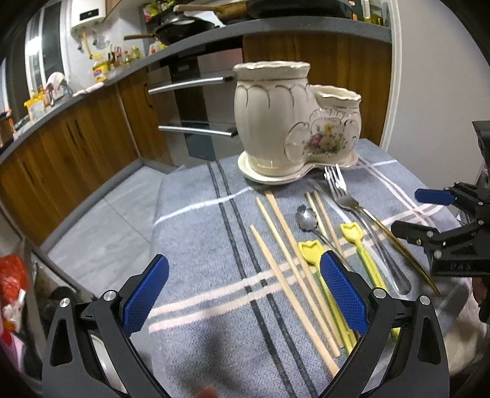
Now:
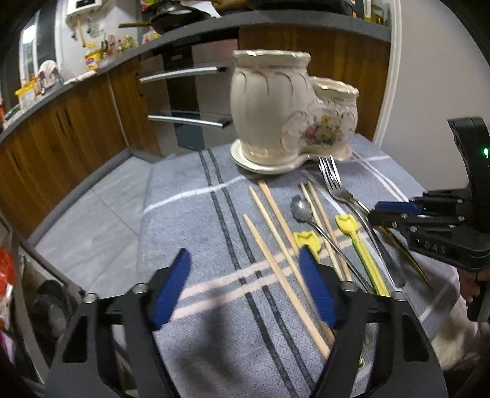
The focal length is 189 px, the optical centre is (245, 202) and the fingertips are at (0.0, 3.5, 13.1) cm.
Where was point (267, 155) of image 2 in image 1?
[273, 166]
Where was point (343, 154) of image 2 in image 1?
[348, 161]
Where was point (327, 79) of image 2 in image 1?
[330, 86]
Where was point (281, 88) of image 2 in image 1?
[282, 100]
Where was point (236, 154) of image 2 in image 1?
[243, 166]
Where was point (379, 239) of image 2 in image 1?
[384, 246]
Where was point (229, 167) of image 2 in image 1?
[237, 178]
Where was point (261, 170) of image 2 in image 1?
[268, 181]
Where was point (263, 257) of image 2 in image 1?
[268, 266]
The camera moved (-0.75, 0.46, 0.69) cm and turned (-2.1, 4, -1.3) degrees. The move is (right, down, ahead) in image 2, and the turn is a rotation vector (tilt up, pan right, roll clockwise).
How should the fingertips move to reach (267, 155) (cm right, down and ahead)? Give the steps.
Match in image 1: (273, 166)
Lens distortion: small
Corrected for the turn = (273, 166) rotated by (2.1, -4, 1.3) degrees = (261, 160)
Parallax in x = 261 − 267 = -6 px, too small to triangulate
Depth ≈ 21.5 cm
Right of the camera ≈ 2.6 cm
Down from the camera ≈ -5.5 cm
Offset = (right, down, depth) − fingertips = (2.6, -5.5, 21.5) − (0.0, 3.5, 13.1) = (2.6, -9.0, 8.4) cm
Is that point where the fingertips would close? no
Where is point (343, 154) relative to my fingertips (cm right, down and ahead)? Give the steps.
Match in image 1: (348, 161)
Lens distortion: too large to triangulate
Depth ≈ 24.1 cm
Right of the camera ≈ 14.2 cm
Down from the camera ≈ -6.9 cm
Offset = (right, down, depth) − fingertips = (14.2, -6.9, 24.1) − (0.0, 3.5, 13.1) = (14.2, -10.4, 11.0) cm
Is that point where the fingertips would close? no
